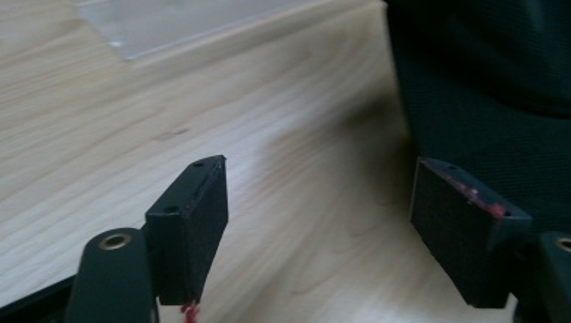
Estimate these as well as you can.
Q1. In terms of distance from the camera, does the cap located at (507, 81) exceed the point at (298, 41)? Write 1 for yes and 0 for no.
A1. 0

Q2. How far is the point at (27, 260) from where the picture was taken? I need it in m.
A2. 0.131 m

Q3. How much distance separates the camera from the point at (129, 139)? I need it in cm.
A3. 17.3 cm

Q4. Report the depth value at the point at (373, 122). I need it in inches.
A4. 9.1 in

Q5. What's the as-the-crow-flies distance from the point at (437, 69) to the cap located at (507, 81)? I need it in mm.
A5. 30 mm

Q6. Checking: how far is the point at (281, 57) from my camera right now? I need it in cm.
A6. 24.7 cm

